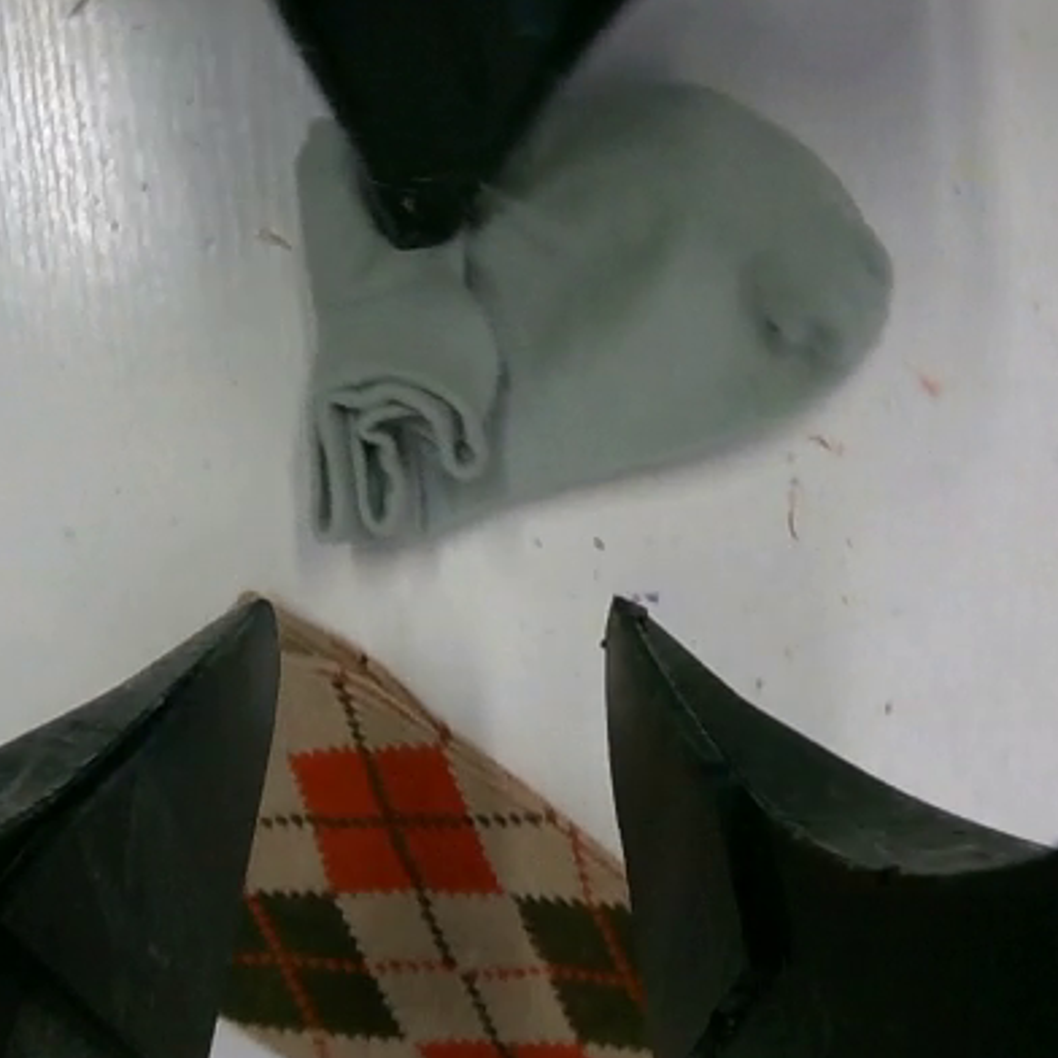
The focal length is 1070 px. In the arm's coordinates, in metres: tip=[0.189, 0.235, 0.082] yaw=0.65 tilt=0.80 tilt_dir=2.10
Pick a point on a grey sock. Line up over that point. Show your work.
Grey sock: at (673, 276)
Where the gripper would land: (410, 557)
Gap right in the image ≈ 0.053 m
Gap up in the image ≈ 0.058 m
Image right, in the arm's axes = (cos(yaw), sin(yaw)) = (cos(0.65), sin(0.65)) = (0.796, 0.605)
Image up, in the arm's axes = (-sin(yaw), cos(yaw)) = (-0.605, 0.796)
Move = gap right × image right + gap up × image up = 0.053 × (0.796, 0.605) + 0.058 × (-0.605, 0.796) = (0.007, 0.078) m
Target = tip + move = (0.189, 0.235) + (0.007, 0.078) = (0.196, 0.313) m
Length of the move = √(0.007² + 0.078²) = 0.078 m
Lined up before the move (within 0.02 m)? 0.078 ≥ 0.02, so no
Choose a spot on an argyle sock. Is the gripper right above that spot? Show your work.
Argyle sock: at (438, 948)
Where the gripper would land: (410, 557)
Gap right in the image ≈ 0.005 m
Gap up in the image ≈ -0.083 m
Image right, in the arm's axes = (cos(yaw), sin(yaw)) = (cos(0.65), sin(0.65)) = (0.796, 0.605)
Image up, in the arm's axes = (-sin(yaw), cos(yaw)) = (-0.605, 0.796)
Move = gap right × image right + gap up × image up = 0.005 × (0.796, 0.605) + (-0.083) × (-0.605, 0.796) = (0.054, -0.063) m
Target = tip + move = (0.189, 0.235) + (0.054, -0.063) = (0.243, 0.172) m
Length of the move = √(0.054² + (-0.063)²) = 0.083 m
Lined up (within 0.02 m)? 0.083 ≥ 0.02, so no
